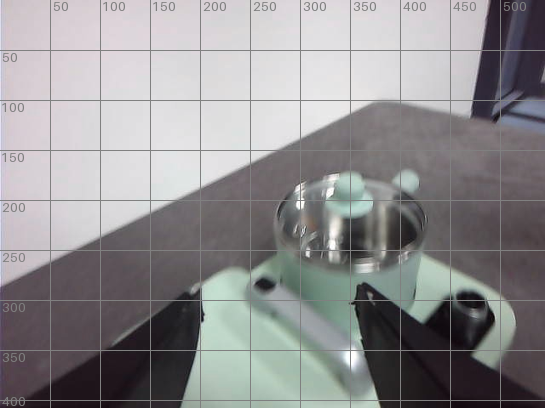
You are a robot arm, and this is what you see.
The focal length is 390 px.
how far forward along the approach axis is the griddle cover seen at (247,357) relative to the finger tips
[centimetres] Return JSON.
{"answer_cm": 17.2}
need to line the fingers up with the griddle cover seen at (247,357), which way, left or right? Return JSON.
{"answer": "left"}
